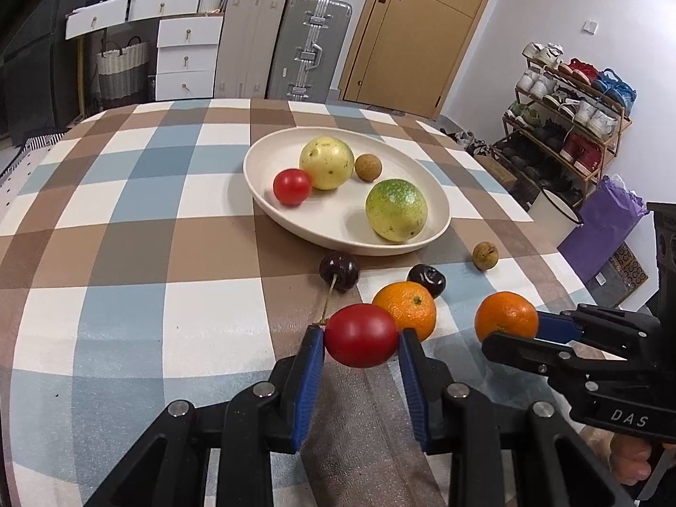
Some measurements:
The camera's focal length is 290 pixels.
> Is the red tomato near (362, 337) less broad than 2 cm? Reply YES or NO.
NO
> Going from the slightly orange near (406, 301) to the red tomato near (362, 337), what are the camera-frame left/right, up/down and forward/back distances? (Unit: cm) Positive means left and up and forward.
+2.5, -0.8, -4.8
